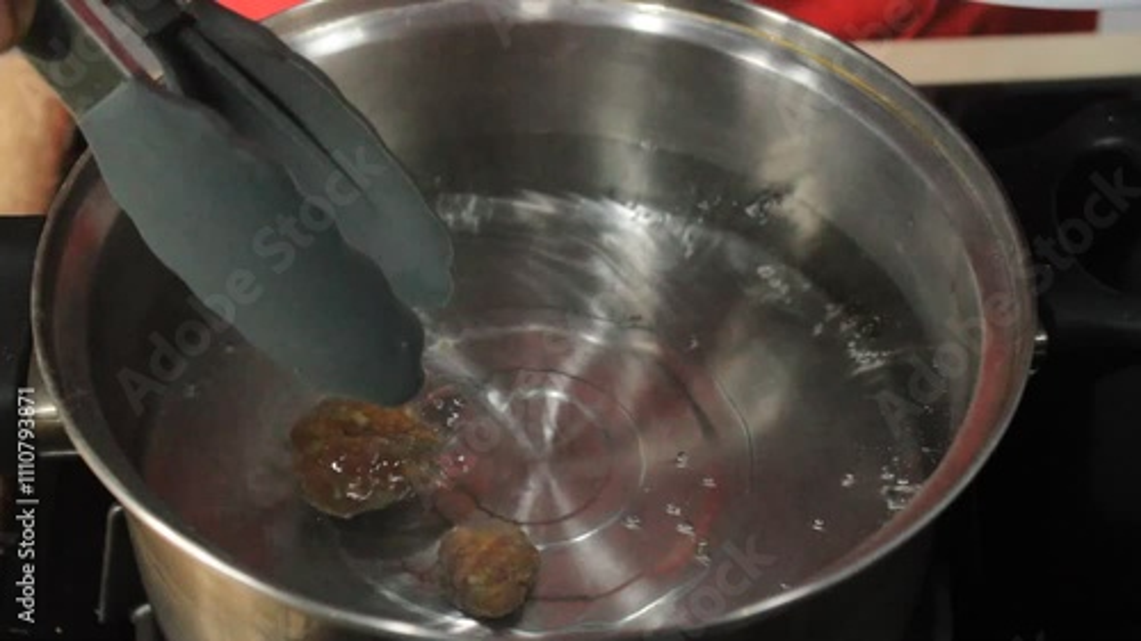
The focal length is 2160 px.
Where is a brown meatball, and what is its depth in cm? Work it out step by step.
Pixel: (361, 457)
Edges: (293, 459), (439, 452)
Apparent size = √((439 - 293)² + (459 - 452)²) = 146 px
True size ≈ 3.8 cm
Distance from the camera = focal length × true size / apparent size = 2160 × 3.8 / 146 = 56.2 cm
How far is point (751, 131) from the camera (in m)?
0.609
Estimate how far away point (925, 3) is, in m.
0.678
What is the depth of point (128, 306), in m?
0.554
